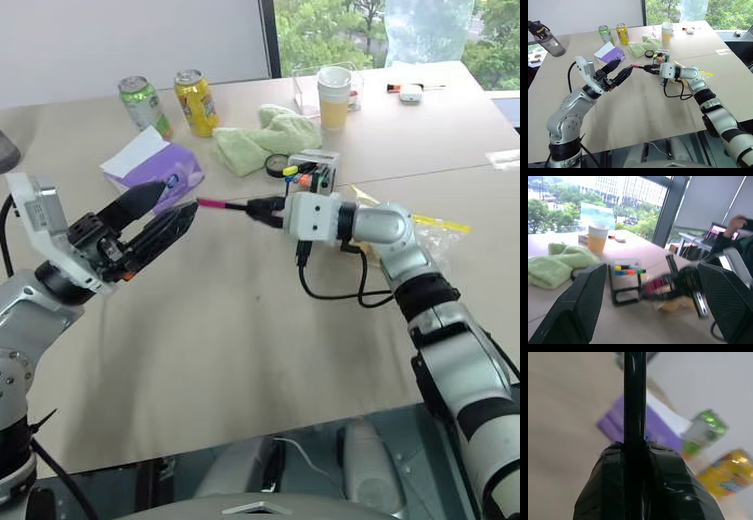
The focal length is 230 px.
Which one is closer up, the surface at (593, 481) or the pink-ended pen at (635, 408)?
The surface at (593, 481)
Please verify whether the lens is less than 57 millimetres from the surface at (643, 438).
Nope
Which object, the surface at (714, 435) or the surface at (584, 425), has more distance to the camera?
The surface at (714, 435)
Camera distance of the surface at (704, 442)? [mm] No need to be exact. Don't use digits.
Four hundred eighteen millimetres
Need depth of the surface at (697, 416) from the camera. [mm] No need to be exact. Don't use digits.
Four hundred twenty-five millimetres
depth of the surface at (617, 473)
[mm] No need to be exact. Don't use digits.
Sixty-seven millimetres
